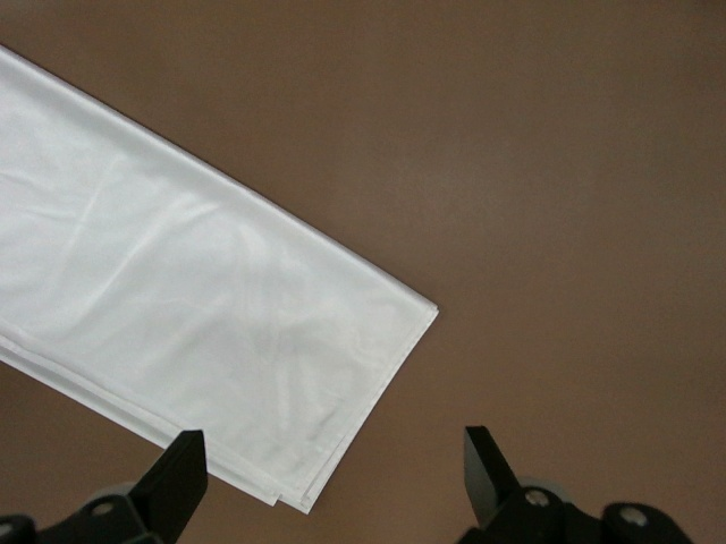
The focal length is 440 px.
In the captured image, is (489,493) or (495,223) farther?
(495,223)

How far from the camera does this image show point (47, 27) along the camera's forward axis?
542mm

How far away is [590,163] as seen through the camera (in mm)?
563

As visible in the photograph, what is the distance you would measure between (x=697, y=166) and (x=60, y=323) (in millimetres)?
860

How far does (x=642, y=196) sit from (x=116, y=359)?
0.729 m

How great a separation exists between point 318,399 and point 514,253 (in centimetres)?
32.6

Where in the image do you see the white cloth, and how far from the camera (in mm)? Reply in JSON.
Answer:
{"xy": [170, 306], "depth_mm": 578}

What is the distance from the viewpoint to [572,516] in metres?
0.101

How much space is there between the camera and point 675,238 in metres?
0.574

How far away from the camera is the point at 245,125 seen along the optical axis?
21.85 inches

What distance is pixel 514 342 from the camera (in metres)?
0.587

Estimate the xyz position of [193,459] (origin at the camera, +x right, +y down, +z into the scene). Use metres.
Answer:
(-0.055, 0.059, 0.138)

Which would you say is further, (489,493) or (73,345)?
(73,345)

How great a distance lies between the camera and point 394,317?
0.580m

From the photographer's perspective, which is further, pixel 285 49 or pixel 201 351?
pixel 201 351

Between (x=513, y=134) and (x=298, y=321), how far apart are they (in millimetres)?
368

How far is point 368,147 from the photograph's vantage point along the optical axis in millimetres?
559

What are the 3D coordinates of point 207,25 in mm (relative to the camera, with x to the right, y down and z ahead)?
(-198, -310, 543)
